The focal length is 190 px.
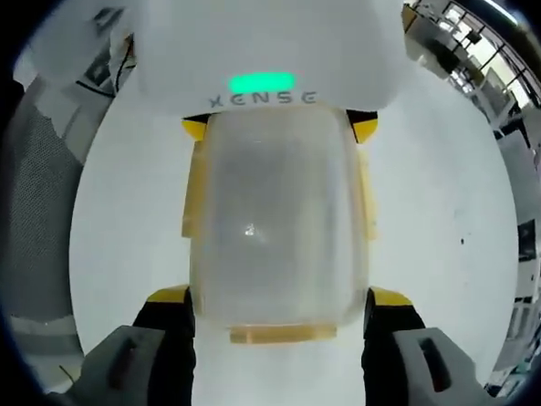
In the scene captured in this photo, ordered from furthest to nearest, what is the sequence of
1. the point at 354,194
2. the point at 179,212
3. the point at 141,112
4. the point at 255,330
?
the point at 141,112 > the point at 179,212 > the point at 354,194 > the point at 255,330

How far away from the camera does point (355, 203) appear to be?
0.11 metres

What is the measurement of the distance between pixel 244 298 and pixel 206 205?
0.180 feet

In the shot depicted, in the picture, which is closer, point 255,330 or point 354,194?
point 255,330

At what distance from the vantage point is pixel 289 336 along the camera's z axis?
0.09 meters

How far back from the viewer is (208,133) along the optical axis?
0.12m

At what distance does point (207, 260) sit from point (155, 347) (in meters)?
0.06

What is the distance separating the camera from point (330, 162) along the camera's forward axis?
11.4 centimetres

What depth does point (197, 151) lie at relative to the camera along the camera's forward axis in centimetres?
11.2

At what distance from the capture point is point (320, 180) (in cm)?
11.1

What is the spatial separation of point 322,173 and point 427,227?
19.8cm

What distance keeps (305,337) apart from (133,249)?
17.9 centimetres

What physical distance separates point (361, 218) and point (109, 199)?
0.25m

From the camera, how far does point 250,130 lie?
11.7 cm

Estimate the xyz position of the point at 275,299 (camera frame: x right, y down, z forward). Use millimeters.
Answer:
(2, 51, 94)

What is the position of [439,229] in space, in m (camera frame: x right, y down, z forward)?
(0.236, 0.037, 0.192)

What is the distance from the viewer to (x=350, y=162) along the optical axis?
0.377 feet

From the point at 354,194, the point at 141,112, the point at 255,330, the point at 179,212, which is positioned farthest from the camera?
the point at 141,112

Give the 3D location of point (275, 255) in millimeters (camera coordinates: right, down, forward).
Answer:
(2, 27, 100)

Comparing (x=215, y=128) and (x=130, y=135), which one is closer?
(x=215, y=128)

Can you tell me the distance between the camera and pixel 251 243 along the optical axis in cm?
10.1

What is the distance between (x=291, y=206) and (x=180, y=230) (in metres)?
0.12
